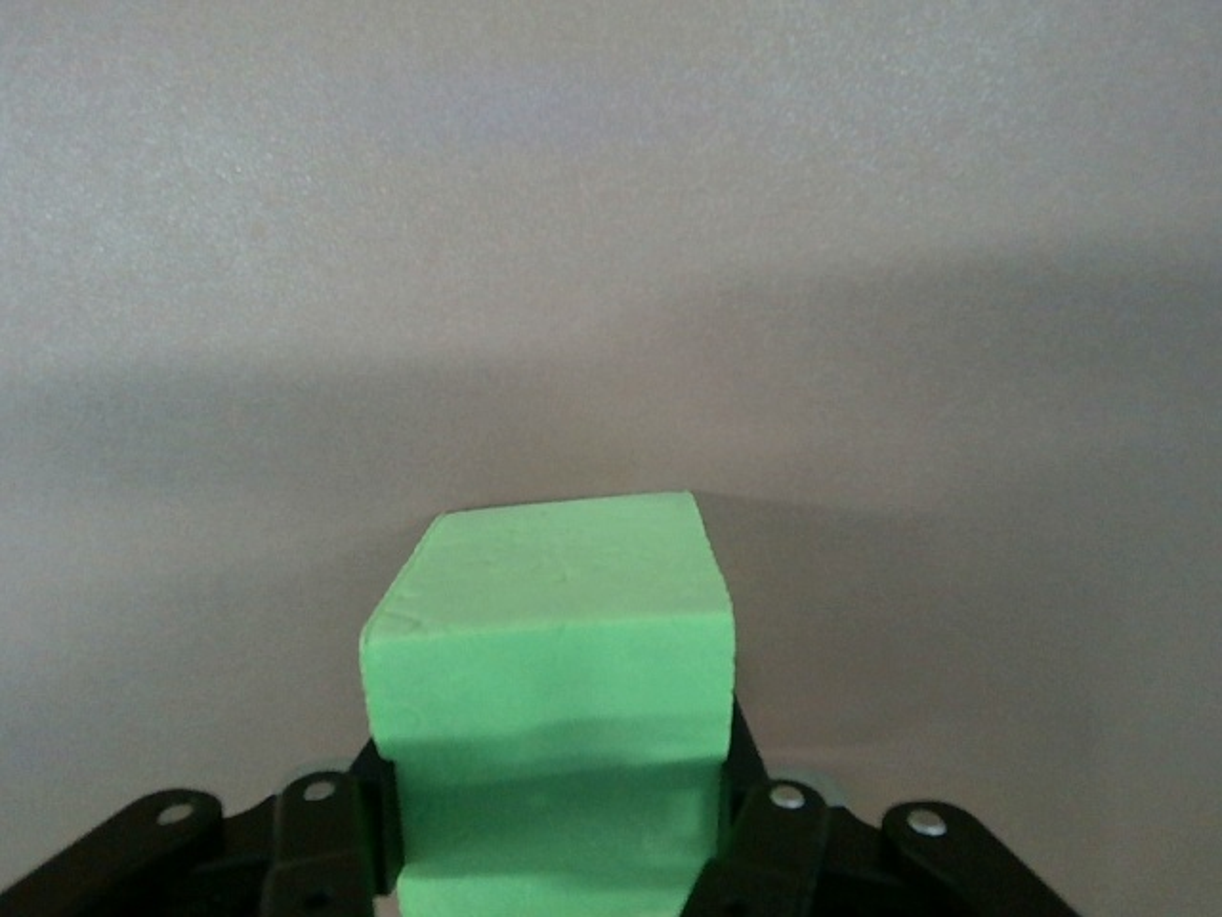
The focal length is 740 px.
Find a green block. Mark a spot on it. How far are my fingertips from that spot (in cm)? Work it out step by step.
Where the fingertips would meet: pixel (570, 746), depth ≈ 16.4 cm
Green block: pixel (548, 640), depth ≈ 11.3 cm
Ahead = object depth − fingertip depth = 11.3 − 16.4 = -5.1 cm
Right of the fingertips ≈ 0.0 cm
Down from the fingertips ≈ -3.6 cm
Straight-line distance = √(ahead² + right² + down²) = √((-5.1)² + 0.0² + (-3.6)²) = 6.2 cm
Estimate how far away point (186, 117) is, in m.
0.148
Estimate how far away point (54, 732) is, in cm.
18.8
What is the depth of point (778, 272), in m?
0.155
